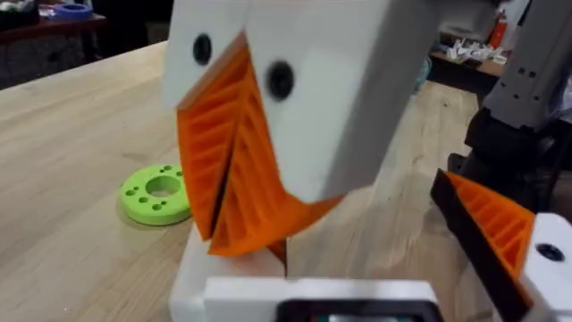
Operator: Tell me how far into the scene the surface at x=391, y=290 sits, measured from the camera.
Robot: Approximately 9.5 cm.
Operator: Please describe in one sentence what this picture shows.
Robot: The picture shows white robotic gripper parts with ribbed orange pads above a light wooden table, on which a green disc with holes is lying, with a cluttered room in the background.
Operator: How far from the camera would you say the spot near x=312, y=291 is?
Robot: Looks like 9.5 cm.
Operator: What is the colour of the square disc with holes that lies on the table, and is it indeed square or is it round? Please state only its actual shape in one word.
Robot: Round
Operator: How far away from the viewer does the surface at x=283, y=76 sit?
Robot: The camera is 9.3 cm from the surface at x=283, y=76.
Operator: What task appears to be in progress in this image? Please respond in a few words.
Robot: Robotic manipulation at a table.
